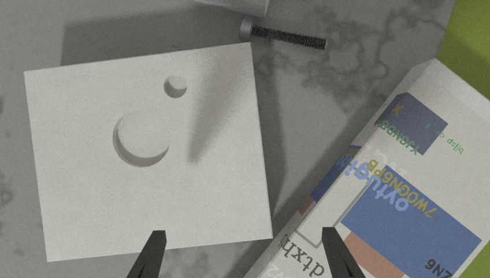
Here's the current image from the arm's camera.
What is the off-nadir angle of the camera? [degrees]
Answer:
2°
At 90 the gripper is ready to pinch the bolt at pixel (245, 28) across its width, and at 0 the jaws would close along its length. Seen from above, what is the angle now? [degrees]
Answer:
13°
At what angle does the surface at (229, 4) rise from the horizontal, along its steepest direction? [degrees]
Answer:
90°
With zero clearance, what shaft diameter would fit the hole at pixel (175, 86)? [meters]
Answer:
0.01 m
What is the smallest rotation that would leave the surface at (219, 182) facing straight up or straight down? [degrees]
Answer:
0°
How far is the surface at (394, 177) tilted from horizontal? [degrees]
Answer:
0°
